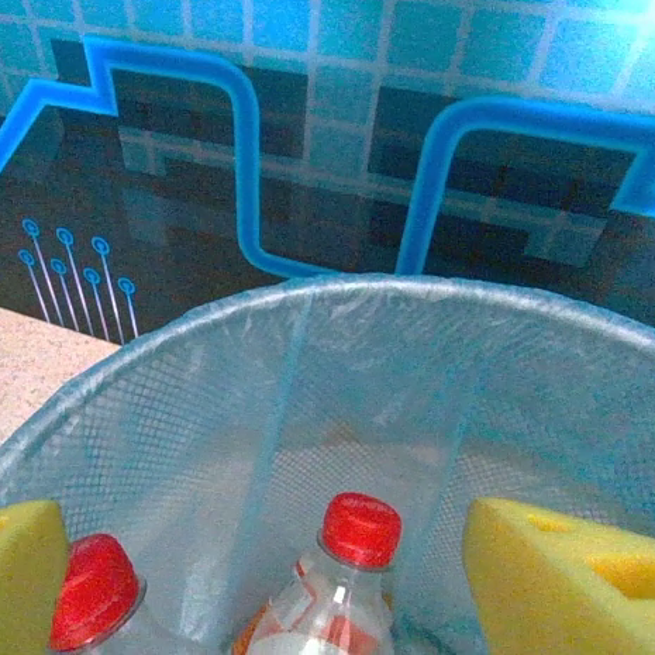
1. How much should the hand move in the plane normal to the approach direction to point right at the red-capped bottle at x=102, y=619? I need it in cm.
left by 4.4 centimetres and down by 6.8 centimetres
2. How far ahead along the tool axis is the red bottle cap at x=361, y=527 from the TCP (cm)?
8.9 centimetres
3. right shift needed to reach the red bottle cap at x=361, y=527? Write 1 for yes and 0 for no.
1
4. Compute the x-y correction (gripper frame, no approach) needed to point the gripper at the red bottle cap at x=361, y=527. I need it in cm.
right by 3.9 centimetres and down by 9.5 centimetres
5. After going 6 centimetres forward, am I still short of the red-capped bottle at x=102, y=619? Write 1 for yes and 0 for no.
0
